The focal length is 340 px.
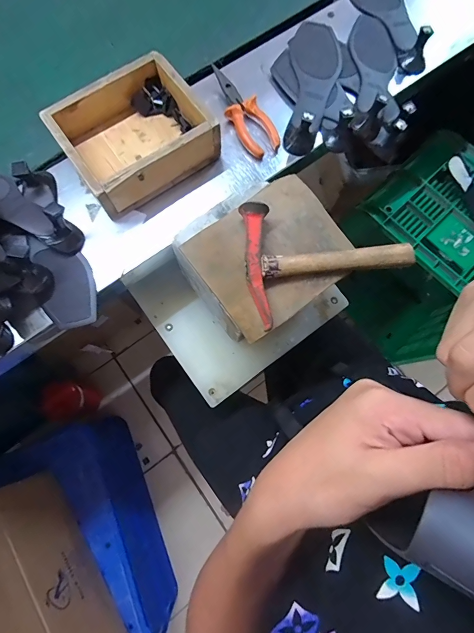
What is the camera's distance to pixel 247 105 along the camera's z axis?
48.3cm

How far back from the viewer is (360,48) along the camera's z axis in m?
0.519

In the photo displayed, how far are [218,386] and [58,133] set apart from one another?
0.407 m

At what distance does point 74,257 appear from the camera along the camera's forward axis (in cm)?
44.0

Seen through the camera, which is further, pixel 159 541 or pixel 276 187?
pixel 159 541

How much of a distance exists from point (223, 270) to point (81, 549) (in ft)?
2.473

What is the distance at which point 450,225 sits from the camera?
721 millimetres

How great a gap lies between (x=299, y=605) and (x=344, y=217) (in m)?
1.221

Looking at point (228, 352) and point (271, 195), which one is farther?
point (228, 352)

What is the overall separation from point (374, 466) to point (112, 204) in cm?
40.1

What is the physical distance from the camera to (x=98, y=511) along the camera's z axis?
822 mm

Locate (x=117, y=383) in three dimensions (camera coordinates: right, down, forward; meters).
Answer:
(-0.409, 0.227, 1.166)

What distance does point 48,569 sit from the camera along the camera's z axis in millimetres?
650

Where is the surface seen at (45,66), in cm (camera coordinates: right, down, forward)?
(-38.3, -50.0, 66.7)

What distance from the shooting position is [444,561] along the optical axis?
15.3 cm

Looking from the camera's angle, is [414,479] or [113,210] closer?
[414,479]

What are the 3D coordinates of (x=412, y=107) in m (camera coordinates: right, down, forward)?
(0.241, -0.288, 0.466)

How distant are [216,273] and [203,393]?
8.29 inches

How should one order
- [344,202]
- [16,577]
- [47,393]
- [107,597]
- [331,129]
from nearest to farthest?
1. [331,129]
2. [16,577]
3. [107,597]
4. [47,393]
5. [344,202]

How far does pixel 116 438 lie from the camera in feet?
3.574

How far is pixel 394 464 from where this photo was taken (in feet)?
0.560

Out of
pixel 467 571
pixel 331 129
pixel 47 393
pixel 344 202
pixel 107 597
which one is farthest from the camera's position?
pixel 344 202

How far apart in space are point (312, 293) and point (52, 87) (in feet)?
2.275
